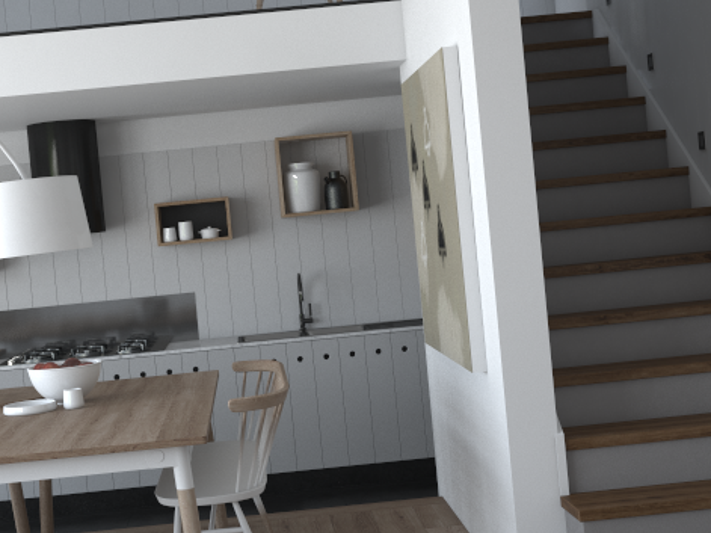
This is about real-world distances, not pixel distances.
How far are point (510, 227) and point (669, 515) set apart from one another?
3.62 feet

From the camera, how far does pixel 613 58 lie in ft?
23.5

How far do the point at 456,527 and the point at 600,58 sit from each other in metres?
2.75

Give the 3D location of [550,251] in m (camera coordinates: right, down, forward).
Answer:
(0.84, -0.07, 5.86)

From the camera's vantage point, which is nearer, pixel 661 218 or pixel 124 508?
pixel 661 218

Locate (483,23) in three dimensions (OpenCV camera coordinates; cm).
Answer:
(44, -85, 468)

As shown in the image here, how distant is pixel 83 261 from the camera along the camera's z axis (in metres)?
8.20

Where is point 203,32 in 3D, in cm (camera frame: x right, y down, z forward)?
(-74, -112, 635)

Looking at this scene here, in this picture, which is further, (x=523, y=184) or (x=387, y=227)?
(x=387, y=227)

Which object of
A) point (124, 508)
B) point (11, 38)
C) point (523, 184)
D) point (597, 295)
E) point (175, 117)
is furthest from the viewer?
point (175, 117)

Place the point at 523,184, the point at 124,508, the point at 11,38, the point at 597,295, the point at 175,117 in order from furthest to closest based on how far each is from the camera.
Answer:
the point at 175,117
the point at 124,508
the point at 11,38
the point at 597,295
the point at 523,184

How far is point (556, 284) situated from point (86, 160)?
339cm

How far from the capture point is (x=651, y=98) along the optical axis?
6614 millimetres

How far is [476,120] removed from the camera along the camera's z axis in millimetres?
4746

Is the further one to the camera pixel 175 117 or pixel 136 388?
pixel 175 117

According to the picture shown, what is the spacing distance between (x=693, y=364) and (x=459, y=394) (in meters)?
1.10

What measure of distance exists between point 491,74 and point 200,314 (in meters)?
3.99

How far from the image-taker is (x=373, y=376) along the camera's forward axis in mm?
7801

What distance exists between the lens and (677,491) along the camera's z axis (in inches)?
183

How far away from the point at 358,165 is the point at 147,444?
422 centimetres

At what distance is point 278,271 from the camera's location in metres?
8.31

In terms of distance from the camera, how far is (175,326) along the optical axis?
8.26 m

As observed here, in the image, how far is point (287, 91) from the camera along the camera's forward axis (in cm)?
740
